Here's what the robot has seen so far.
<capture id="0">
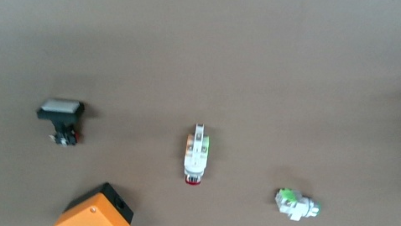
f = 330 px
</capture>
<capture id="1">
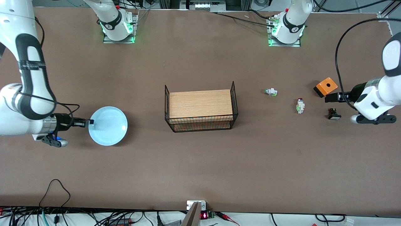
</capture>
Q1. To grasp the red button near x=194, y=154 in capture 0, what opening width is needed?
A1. Approx. 3 centimeters

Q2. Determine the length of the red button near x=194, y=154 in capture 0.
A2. Approx. 8 centimeters

